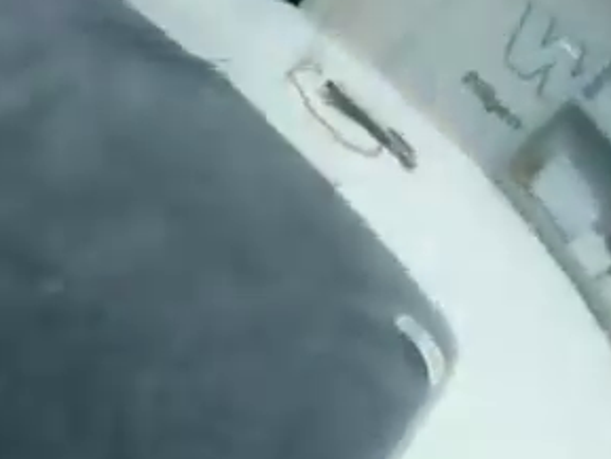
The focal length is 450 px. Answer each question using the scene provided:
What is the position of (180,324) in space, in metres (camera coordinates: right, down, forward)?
(-0.052, 0.039, 0.180)

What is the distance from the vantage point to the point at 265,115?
41.2 centimetres

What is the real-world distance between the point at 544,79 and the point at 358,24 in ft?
3.490

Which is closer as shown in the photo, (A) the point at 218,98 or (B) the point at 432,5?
(A) the point at 218,98

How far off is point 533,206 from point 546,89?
0.677m

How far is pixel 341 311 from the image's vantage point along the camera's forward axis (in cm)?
25.5

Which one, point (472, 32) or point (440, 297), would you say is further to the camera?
point (472, 32)

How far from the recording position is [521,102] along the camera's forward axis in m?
2.199

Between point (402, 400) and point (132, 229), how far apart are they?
172 millimetres

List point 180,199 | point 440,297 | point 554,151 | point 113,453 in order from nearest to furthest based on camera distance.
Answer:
point 113,453 → point 180,199 → point 440,297 → point 554,151

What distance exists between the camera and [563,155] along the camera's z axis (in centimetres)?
205.5

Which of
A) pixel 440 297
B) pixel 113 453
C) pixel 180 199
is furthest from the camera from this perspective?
pixel 440 297

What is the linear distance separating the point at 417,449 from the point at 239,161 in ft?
0.719

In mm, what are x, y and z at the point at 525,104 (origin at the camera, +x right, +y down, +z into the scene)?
(1168, -753, 2190)

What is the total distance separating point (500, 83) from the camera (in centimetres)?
223.3

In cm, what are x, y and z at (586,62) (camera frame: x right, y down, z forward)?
(146.9, -102.1, 197.1)

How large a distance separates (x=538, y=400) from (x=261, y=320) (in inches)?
12.61

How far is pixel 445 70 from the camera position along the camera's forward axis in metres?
2.353

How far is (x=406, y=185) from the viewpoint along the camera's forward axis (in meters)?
0.531

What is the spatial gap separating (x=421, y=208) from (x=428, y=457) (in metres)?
0.330

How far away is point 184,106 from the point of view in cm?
32.6

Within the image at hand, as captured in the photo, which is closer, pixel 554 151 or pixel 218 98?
pixel 218 98

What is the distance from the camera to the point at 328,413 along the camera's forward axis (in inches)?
7.66
